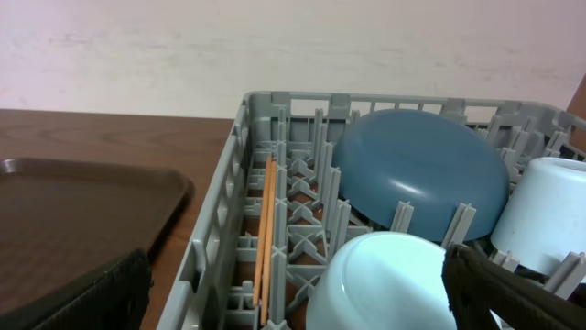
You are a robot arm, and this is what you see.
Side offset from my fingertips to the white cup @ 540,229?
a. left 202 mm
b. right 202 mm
b.
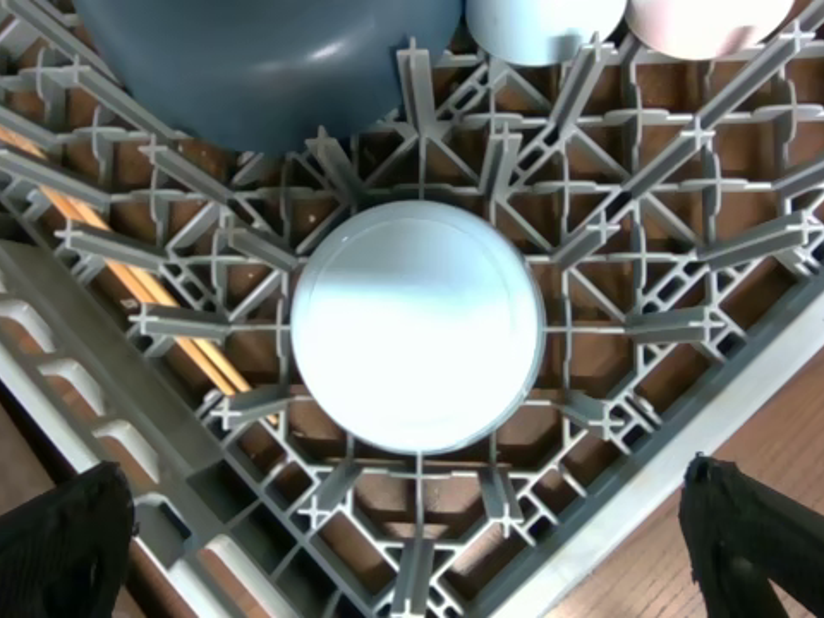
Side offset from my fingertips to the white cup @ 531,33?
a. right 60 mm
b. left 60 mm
a.
